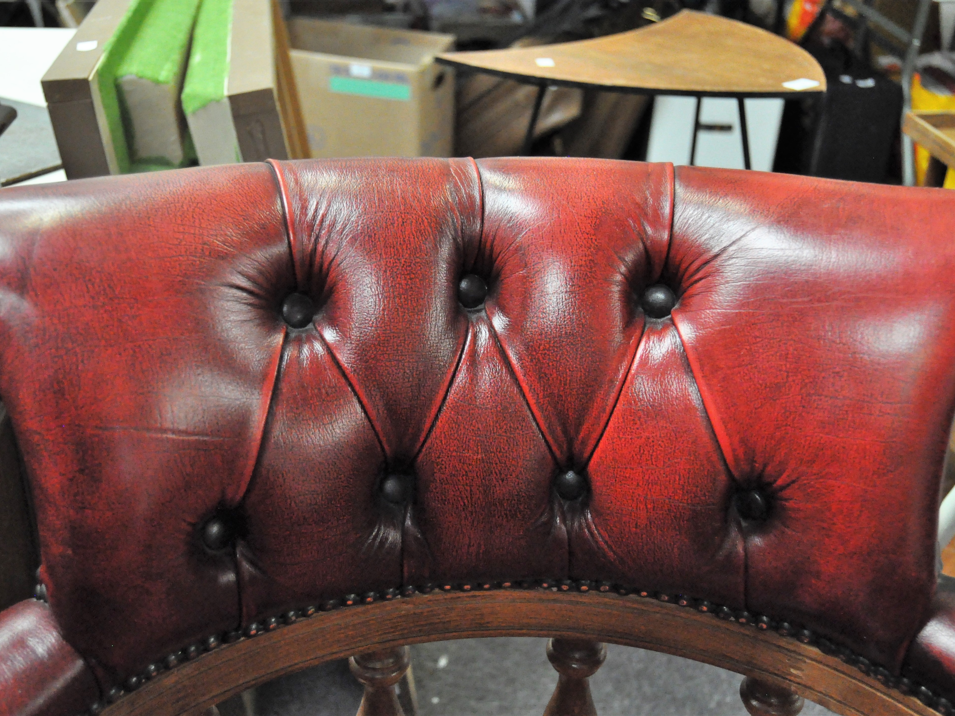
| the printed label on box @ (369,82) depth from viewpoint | 2344 mm |
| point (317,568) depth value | 1086 mm |
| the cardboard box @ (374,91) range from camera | 2350 mm |
